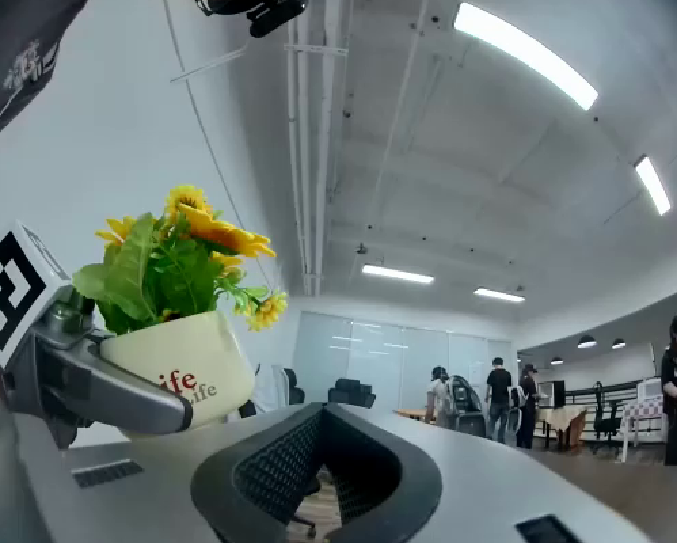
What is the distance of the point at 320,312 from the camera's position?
412.6 centimetres

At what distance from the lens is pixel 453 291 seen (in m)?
4.628

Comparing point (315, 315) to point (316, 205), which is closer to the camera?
point (316, 205)

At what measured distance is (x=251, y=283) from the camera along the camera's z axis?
2066mm

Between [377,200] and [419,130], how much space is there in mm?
1232

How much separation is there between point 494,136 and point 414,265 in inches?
108.29

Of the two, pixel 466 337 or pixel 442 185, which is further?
pixel 466 337

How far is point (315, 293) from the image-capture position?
13.701 ft

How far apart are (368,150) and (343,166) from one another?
420 millimetres

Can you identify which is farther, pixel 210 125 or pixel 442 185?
pixel 442 185

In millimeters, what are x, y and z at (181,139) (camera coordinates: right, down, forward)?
(-743, -668, 769)

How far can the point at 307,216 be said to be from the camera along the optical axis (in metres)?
2.274

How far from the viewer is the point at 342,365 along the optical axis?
366.6 cm

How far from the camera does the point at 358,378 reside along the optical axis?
358.3cm

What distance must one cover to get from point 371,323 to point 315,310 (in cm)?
119.0

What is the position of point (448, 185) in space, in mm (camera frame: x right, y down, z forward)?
(1594, -1286, 2757)

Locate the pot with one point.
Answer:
[177,373]

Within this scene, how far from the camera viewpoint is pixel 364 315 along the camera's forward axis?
13.752 feet
